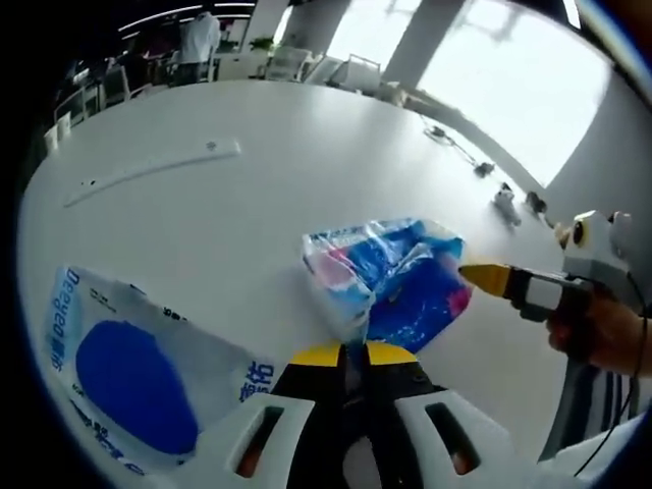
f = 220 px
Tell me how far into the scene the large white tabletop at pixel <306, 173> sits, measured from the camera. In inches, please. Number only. 10
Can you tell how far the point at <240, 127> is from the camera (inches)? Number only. 11
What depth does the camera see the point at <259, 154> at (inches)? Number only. 10
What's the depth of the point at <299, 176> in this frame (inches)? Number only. 10
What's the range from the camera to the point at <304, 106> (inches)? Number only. 17
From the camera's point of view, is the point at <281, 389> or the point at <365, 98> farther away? point at <365, 98>
